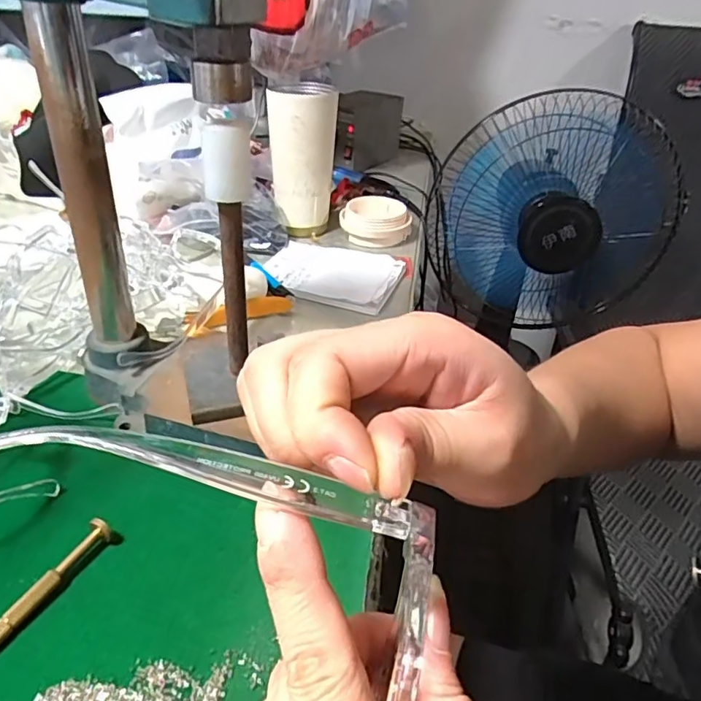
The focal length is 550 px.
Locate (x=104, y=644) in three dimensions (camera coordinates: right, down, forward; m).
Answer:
(-0.119, 0.142, 0.265)

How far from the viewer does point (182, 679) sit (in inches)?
10.06

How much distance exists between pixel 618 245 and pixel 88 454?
67.9cm

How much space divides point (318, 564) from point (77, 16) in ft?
0.994

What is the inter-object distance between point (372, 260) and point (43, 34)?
1.247 ft

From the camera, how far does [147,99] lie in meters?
0.607

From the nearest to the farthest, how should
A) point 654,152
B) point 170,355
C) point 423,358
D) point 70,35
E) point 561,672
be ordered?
point 423,358, point 70,35, point 170,355, point 561,672, point 654,152

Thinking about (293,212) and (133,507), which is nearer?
(133,507)

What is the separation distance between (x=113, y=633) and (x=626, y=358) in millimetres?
315

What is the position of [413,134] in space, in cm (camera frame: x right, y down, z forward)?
(12.4, -42.8, 107.0)

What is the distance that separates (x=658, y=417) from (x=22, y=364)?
44.9 cm

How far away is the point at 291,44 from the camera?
0.638 metres

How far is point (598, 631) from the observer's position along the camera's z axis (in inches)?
44.04

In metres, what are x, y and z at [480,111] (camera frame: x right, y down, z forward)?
(0.331, -0.611, 1.383)

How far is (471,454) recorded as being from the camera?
167 mm

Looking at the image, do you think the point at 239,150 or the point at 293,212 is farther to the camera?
the point at 293,212

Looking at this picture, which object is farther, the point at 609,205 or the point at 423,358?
the point at 609,205

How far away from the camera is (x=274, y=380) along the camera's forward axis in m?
0.162

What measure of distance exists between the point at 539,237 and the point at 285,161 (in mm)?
340

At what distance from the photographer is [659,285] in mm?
1106

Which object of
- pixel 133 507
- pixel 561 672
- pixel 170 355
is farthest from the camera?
pixel 561 672

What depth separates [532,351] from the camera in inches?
43.41

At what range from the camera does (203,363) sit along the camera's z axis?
0.383 m
